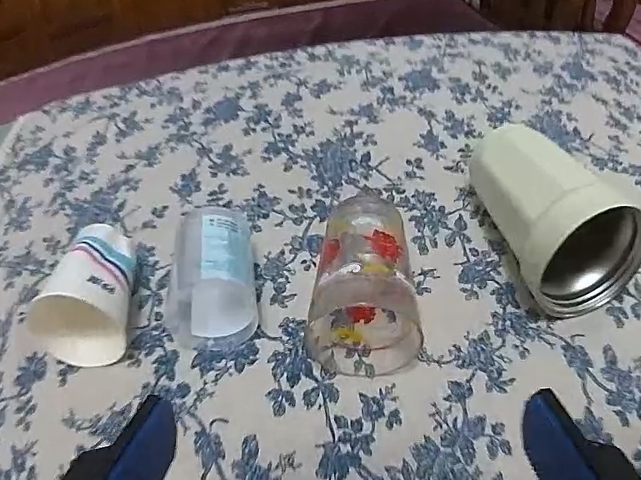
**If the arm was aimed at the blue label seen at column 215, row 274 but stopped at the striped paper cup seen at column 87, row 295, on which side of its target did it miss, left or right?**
left

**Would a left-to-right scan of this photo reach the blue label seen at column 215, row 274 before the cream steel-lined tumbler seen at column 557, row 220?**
yes

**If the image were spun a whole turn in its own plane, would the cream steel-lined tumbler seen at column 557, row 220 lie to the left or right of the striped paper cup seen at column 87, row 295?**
right

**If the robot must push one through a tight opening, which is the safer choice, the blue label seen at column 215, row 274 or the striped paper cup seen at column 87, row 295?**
the blue label

